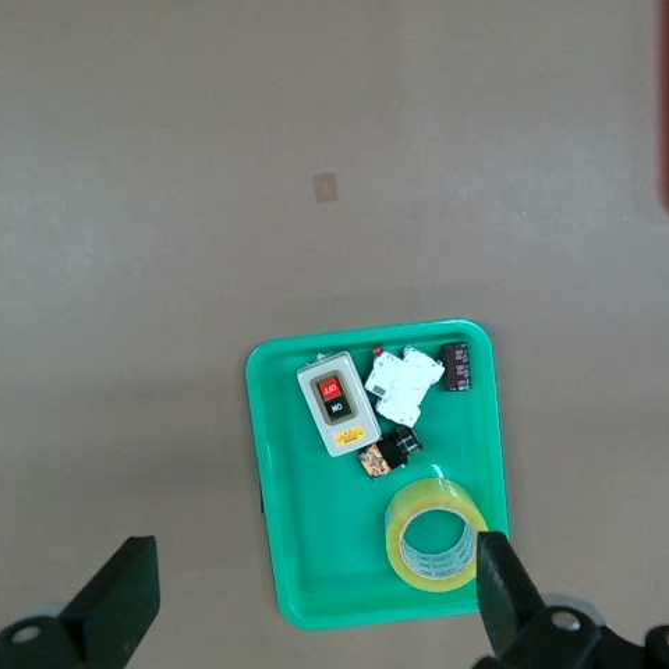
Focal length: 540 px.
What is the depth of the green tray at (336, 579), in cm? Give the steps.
Real size ≈ 26.7 cm
Edge pixels: (261, 488), (502, 461)
Apparent size = √((502 - 261)² + (488 - 461)²) = 243 px
Distance from the camera = focal length · real size / apparent size = 540 · 26.7 / 243 = 59.3 cm
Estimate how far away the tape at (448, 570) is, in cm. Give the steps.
Real size ≈ 11.9 cm
Edge pixels: (436, 478), (436, 591)
Apparent size = 591 - 478 = 113 px
Distance from the camera = focal length · real size / apparent size = 540 · 11.9 / 113 = 56.9 cm
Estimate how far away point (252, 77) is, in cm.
56.9
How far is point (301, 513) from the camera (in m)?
0.62
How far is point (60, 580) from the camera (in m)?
0.64
